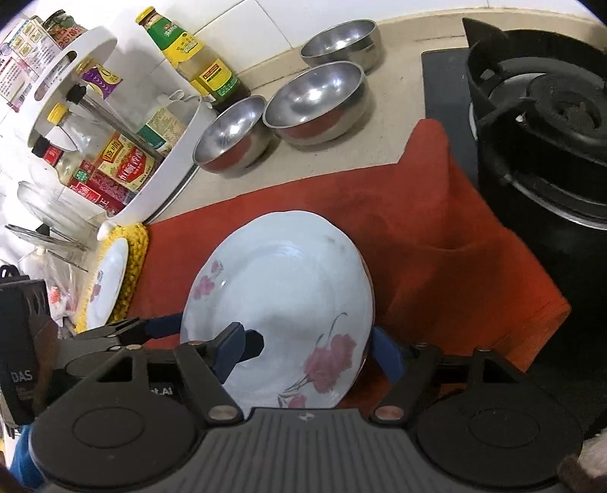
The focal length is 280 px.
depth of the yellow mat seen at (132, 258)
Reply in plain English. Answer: Looks like 357mm.
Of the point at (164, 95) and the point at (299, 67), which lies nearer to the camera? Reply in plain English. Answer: The point at (299, 67) is nearer.
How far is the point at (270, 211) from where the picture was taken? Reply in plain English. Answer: Looks like 254mm.
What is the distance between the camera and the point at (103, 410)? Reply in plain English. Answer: Depth: 46mm.
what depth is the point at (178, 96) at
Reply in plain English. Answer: 455mm.
